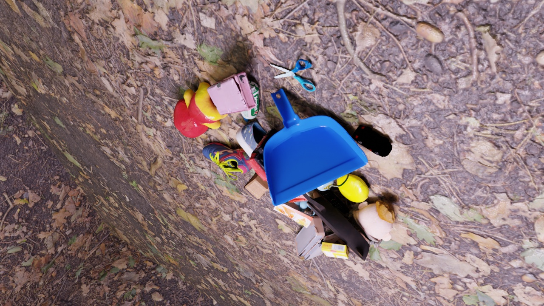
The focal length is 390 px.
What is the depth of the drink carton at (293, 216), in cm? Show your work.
Opposite edges: (274, 206), (310, 224)
Actual span ~ 12.7 cm
Apparent span = sqrt((310 - 274)**2 + (224 - 206)**2) = 40 px
Distance = focal length * actual span / apparent span = 390 * 12.7 / 40 = 123.8 cm
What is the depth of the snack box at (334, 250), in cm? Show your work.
Opposite edges: (321, 248), (348, 252)
Actual span ~ 9.0 cm
Apparent span = sqrt((348 - 321)**2 + (252 - 248)**2) = 27 px
Distance = focal length * actual span / apparent span = 390 * 9.0 / 27 = 130.0 cm
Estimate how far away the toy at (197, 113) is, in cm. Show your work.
Opposite edges: (174, 126), (213, 103)
Actual span ~ 13.7 cm
Apparent span = sqrt((213 - 174)**2 + (126 - 103)**2) = 45 px
Distance = focal length * actual span / apparent span = 390 * 13.7 / 45 = 118.7 cm
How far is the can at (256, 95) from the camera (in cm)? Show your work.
Opposite edges: (256, 83), (246, 120)
Actual span ~ 10.2 cm
Apparent span = sqrt((256 - 246)**2 + (120 - 83)**2) = 38 px
Distance = focal length * actual span / apparent span = 390 * 10.2 / 38 = 104.7 cm
